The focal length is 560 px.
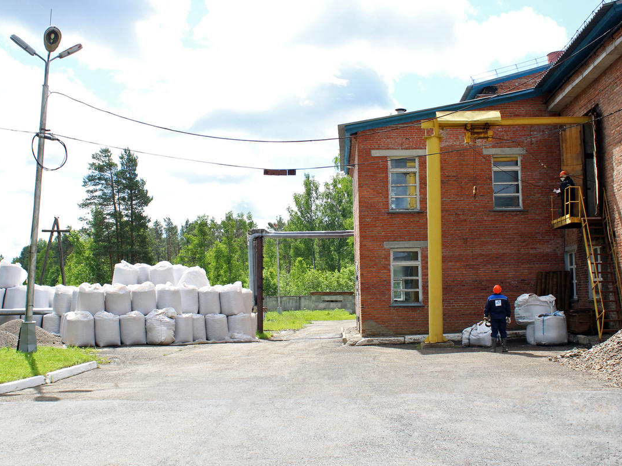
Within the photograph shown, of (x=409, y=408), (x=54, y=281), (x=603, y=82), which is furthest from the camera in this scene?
(x=54, y=281)

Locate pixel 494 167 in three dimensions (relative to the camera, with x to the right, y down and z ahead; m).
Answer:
(5.65, -2.02, 17.18)

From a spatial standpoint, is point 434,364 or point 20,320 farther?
point 20,320

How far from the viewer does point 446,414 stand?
6.64 m

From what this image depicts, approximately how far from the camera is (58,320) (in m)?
18.5

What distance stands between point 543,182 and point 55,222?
112ft

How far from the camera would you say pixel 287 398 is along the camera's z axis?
788cm

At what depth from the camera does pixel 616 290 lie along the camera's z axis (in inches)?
531

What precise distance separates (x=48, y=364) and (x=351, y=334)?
10.1 meters

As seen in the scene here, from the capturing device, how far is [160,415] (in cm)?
679

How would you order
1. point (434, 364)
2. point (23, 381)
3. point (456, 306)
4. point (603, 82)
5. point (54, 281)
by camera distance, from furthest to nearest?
point (54, 281) → point (456, 306) → point (603, 82) → point (434, 364) → point (23, 381)

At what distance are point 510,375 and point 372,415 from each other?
4.06 metres

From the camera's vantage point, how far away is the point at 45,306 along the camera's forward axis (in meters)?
21.0

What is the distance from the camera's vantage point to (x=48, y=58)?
503 inches

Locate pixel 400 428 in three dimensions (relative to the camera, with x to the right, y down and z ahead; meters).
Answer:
(0.96, 2.10, 6.00)

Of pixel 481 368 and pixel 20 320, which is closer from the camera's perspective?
pixel 481 368

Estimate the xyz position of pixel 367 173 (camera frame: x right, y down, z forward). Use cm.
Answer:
(175, -183, 1730)

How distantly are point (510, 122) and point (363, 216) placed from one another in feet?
16.3

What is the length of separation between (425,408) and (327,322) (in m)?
27.3

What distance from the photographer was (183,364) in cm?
1241

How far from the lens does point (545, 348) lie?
46.2ft

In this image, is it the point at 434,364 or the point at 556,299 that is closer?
the point at 434,364

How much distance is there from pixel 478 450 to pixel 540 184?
1337 cm
